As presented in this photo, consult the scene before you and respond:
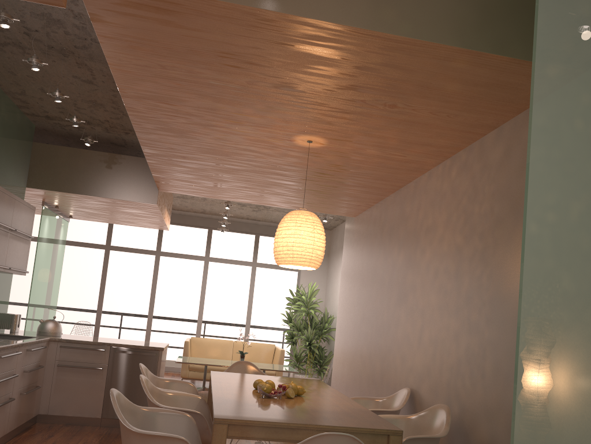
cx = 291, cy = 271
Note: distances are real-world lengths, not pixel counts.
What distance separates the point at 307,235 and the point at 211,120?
1143 millimetres

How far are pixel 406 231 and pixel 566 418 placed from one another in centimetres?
369

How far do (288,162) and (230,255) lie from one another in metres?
6.38

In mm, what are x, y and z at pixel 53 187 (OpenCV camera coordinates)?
(-2929, -1030, 6260)

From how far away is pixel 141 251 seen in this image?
420 inches

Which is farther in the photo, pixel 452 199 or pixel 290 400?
pixel 452 199

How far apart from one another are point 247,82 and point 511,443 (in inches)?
103

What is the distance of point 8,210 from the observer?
4.82 metres

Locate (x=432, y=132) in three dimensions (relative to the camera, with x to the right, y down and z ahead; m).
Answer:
(1.02, -1.01, 3.70)

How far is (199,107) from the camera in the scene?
3660mm

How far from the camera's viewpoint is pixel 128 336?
34.4 ft

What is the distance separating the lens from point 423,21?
2.55 m

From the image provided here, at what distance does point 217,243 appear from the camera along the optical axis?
10939mm

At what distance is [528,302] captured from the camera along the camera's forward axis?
137cm

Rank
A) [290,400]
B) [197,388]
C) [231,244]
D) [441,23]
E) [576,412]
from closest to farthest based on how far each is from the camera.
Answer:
[576,412], [441,23], [290,400], [197,388], [231,244]

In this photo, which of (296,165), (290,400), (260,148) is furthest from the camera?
(296,165)

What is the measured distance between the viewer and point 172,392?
3869 millimetres

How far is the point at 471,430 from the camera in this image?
340cm

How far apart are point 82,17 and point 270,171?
2095 millimetres

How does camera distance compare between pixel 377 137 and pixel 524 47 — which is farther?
pixel 377 137

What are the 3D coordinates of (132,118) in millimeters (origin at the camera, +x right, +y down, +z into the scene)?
(-1257, -1204, 4022)

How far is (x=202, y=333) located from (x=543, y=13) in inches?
388

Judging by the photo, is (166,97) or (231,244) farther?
(231,244)
